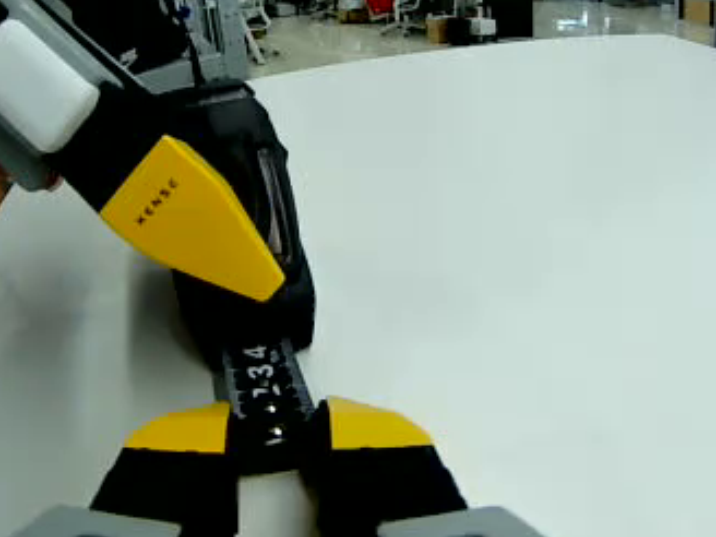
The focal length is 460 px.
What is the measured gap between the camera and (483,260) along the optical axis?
7.83 inches

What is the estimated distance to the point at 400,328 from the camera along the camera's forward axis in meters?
0.17

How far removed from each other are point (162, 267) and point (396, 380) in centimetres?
12.3

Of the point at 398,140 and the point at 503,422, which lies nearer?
the point at 503,422

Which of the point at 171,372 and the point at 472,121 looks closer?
the point at 171,372

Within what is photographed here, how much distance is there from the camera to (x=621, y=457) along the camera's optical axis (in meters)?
0.12

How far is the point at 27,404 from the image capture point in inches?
5.21

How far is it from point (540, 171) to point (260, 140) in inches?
7.67

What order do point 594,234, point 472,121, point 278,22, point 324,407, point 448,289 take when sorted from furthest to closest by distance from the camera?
point 278,22 > point 472,121 > point 594,234 > point 448,289 > point 324,407

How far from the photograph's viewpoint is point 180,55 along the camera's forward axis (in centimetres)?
91.7

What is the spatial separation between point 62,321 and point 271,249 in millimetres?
110

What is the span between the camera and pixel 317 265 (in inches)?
7.98

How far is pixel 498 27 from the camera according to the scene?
4.11m

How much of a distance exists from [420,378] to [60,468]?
11.9cm

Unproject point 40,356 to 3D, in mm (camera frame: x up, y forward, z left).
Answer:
(-42, 152, 124)

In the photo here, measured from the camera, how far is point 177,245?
0.350 ft

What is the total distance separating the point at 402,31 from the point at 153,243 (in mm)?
5136

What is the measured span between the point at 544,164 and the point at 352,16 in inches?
217.84

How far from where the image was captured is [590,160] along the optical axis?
0.903 feet

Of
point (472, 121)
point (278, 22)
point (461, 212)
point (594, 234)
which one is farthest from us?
point (278, 22)

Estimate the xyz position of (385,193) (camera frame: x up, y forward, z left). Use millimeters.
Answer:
(42, 255, -16)

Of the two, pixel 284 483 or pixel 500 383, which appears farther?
pixel 500 383

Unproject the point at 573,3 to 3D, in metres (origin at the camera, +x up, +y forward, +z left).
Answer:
(3.352, 5.022, -3.092)
